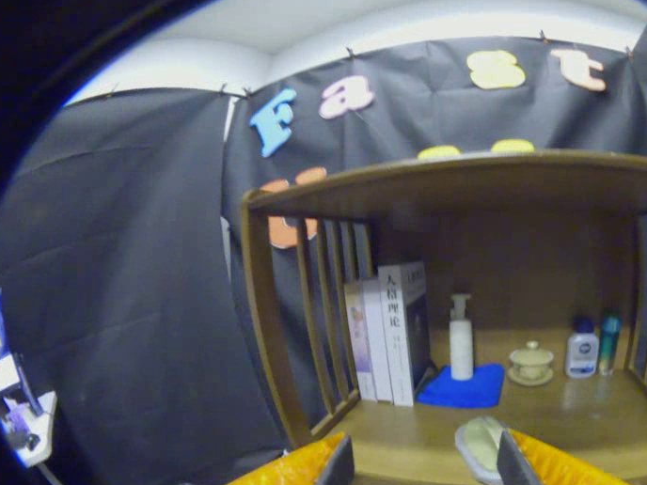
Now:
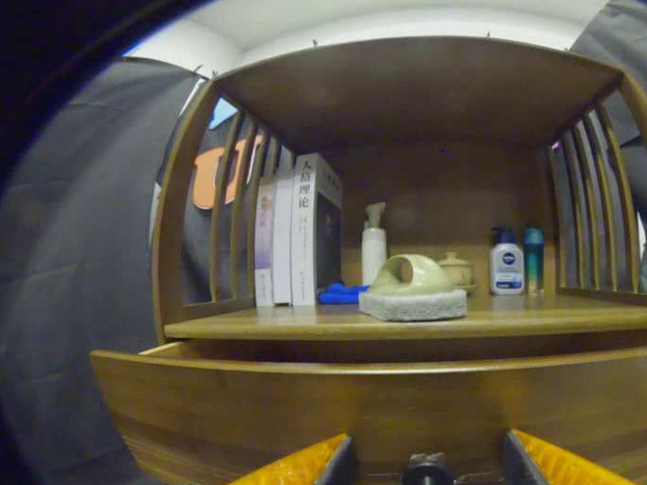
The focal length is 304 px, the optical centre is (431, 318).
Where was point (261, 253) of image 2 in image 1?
[360, 359]
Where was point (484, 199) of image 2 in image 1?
[569, 281]
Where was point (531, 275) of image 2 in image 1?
[604, 358]
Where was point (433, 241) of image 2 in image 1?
[517, 326]
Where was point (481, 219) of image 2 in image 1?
[564, 300]
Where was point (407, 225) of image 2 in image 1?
[492, 307]
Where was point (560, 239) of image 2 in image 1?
[637, 322]
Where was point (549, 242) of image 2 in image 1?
[626, 323]
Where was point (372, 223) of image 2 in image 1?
[458, 313]
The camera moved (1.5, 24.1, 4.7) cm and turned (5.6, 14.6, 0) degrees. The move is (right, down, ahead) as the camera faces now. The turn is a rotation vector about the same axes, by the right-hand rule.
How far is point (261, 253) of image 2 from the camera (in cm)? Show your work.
Same point in image 1: (360, 359)
Lens distortion: too large to triangulate
Estimated depth ~ 39.9 cm
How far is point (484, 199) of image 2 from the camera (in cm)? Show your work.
Same point in image 1: (569, 281)
Lens distortion: too large to triangulate
Estimated depth ~ 54.3 cm
